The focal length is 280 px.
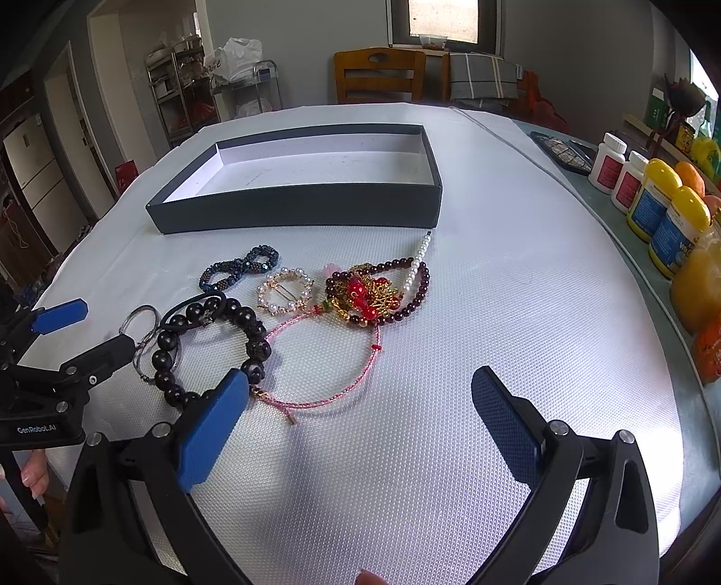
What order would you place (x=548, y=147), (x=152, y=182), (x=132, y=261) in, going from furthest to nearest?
(x=152, y=182)
(x=548, y=147)
(x=132, y=261)

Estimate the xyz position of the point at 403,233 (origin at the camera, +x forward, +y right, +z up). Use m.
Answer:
(0.219, 0.037, 0.050)

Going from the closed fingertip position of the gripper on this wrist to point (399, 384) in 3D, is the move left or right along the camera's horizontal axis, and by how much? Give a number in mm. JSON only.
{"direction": "right", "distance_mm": 21}

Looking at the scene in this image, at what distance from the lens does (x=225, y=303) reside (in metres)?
0.17

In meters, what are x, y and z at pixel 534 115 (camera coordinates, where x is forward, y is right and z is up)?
(0.770, 0.712, 0.724)

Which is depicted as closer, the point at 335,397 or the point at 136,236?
the point at 335,397

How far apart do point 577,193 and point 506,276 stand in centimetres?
23.6

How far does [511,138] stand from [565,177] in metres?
0.14

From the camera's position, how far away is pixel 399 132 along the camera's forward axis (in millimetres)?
301

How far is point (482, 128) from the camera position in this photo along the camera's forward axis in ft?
1.34

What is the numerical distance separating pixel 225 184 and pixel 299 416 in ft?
0.99

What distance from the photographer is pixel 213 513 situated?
9.6 cm

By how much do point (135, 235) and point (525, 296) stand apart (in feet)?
1.40

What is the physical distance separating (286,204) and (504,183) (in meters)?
0.24

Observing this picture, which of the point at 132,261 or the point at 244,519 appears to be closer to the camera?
the point at 244,519

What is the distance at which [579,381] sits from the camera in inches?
4.99

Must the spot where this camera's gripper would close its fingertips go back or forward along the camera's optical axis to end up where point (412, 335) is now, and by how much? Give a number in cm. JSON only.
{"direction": "forward", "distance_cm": 3.1}

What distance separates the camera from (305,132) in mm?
312

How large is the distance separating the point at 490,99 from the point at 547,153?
0.77m

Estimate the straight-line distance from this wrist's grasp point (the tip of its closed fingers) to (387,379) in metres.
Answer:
0.02

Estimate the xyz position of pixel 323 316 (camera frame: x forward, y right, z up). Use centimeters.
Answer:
(17.3, -2.1, -1.3)

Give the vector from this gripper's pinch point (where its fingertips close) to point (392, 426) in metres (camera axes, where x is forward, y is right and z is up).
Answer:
(-0.002, 0.016, -0.029)

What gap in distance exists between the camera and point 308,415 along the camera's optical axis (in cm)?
13.3

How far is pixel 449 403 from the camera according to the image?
0.13 metres

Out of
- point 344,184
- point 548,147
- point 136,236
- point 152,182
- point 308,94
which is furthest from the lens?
point 308,94

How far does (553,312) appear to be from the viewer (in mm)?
160

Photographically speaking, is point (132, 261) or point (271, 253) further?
point (132, 261)
